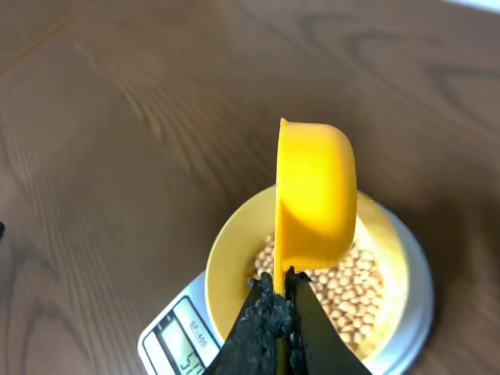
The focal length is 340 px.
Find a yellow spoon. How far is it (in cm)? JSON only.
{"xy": [316, 199], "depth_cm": 10.6}
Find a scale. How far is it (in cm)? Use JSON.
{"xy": [181, 343], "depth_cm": 26.3}
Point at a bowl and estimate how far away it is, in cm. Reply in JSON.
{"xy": [248, 227], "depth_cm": 23.7}
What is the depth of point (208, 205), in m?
0.347
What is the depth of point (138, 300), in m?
0.317
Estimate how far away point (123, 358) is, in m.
0.292
